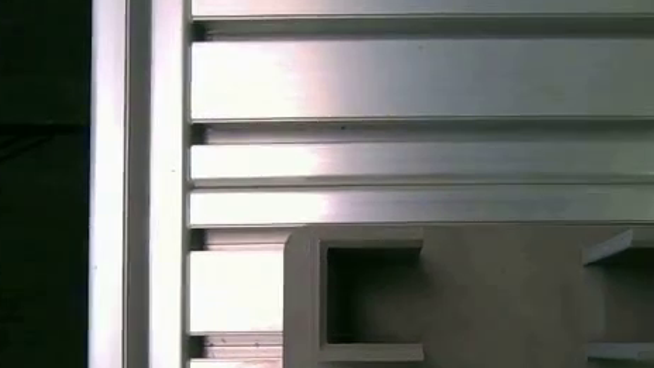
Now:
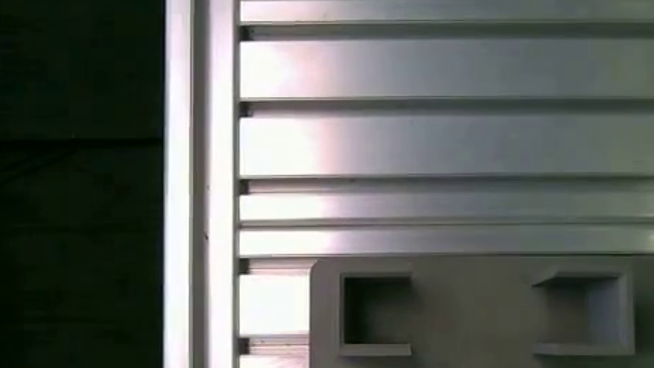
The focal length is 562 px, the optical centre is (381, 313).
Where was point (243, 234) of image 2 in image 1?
[196, 197]
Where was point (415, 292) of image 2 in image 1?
[425, 273]
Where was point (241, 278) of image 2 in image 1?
[193, 255]
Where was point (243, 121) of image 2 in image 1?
[196, 47]
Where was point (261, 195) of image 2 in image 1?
[221, 146]
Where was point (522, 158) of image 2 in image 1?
[568, 96]
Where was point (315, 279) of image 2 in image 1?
[289, 254]
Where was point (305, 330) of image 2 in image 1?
[278, 325]
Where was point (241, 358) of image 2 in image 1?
[192, 363]
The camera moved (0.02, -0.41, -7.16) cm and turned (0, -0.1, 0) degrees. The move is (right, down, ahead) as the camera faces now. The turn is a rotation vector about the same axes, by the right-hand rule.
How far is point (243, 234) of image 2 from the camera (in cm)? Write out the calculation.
Match in image 1: (196, 197)
Lens distortion: small
Corrected for the turn = (196, 197) rotated by (0, 0.1, 0) degrees = (197, 197)
Disparity in x = 197 - 243 = -46 px
Pixels from centre = 197 - 381 = -184 px
Depth = (focal length · move right - pixels from centre · move ahead) / disparity = (562 · 0.02 - (-184) · (-7.16)) / (-46) = (11.24 - 1317.44) / (-46) = -1306.2 / (-46) = 28.4 cm
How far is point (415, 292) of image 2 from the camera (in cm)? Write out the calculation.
Match in image 1: (425, 273)
Lens distortion: small
Corrected for the turn = (425, 273) rotated by (0, 0.1, 0) degrees = (426, 273)
Disparity in y = 273 - 292 = -19 px
Pixels from centre = 273 - 313 = -40 px
Depth = (focal length · move down - pixels from centre · move ahead) / disparity = (562 · (-0.41) - (-40) · (-7.16)) / (-19) = (-230.42 - 286.4) / (-19) = -516.82 / (-19) = 27.2 cm
